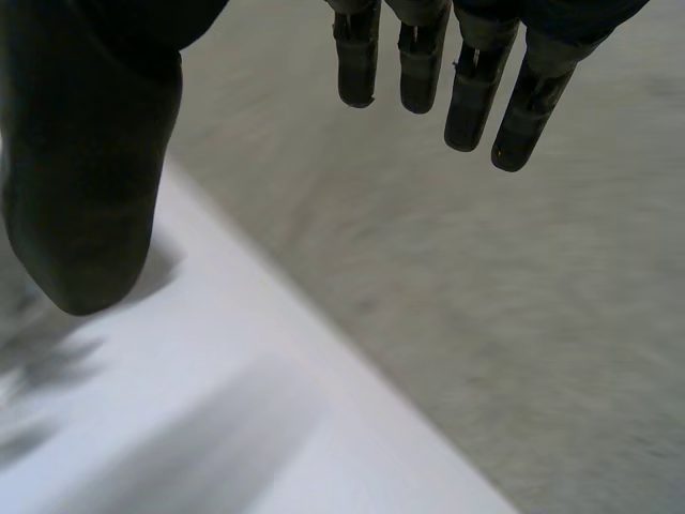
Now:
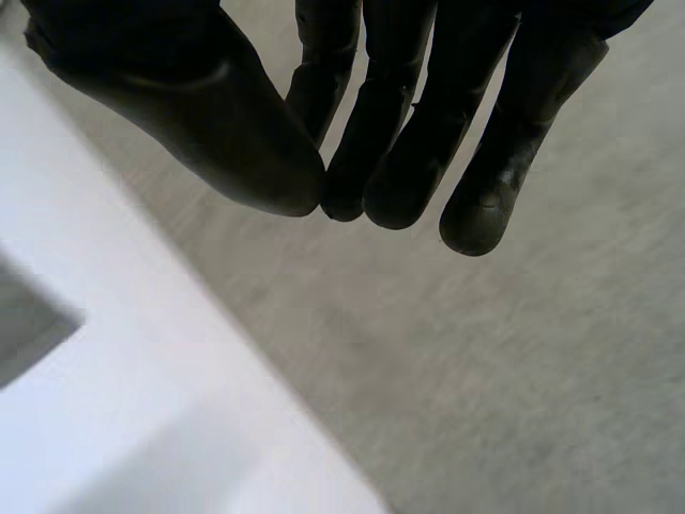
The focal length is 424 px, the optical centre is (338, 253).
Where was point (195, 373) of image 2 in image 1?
[320, 399]
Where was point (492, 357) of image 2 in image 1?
[652, 351]
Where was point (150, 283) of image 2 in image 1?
[254, 304]
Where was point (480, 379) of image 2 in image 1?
[638, 378]
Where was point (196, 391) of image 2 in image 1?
[327, 419]
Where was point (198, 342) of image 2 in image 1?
[314, 363]
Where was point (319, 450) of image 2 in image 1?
[455, 470]
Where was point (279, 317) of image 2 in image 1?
[390, 327]
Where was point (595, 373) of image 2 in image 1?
out of view
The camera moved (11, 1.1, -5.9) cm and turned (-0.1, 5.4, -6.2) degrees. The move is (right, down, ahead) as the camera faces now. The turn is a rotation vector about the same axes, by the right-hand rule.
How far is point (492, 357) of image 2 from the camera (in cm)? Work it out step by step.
In image 1: (652, 351)
Lens distortion: small
Without the rotation = (652, 351) rotated by (0.1, -5.4, 6.2) degrees = (583, 374)
Parallax in x = 583 − 492 = 91 px
Pixels from centre = 583 − 338 = 245 px
Depth = (focal length × move right − pixels from centre × move ahead) / parallax = (424 × 11 − 245 × (-5.9)) / 91 = (4664 − (-1445.5)) / 91 = 6109.5 / 91 = 67.1 cm
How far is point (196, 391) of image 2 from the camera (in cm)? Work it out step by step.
In image 1: (327, 419)
Lens distortion: small
Without the rotation = (327, 419) rotated by (0.1, -5.4, 6.2) degrees = (269, 415)
Parallax in x = 269 − 196 = 73 px
Pixels from centre = 269 − 338 = -69 px
Depth = (focal length × move right − pixels from centre × move ahead) / parallax = (424 × 11 − (-69) × (-5.9)) / 73 = (4664 − 407.1) / 73 = 4256.9 / 73 = 58.3 cm
